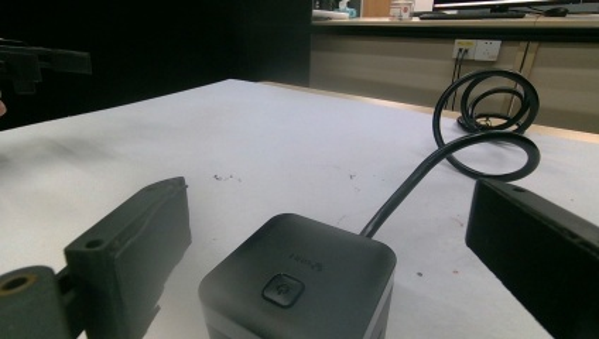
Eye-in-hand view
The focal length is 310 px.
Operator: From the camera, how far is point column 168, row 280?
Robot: ~187 millimetres
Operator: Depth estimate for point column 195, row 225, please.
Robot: ~235 millimetres
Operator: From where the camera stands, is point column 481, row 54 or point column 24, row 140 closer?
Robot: point column 24, row 140
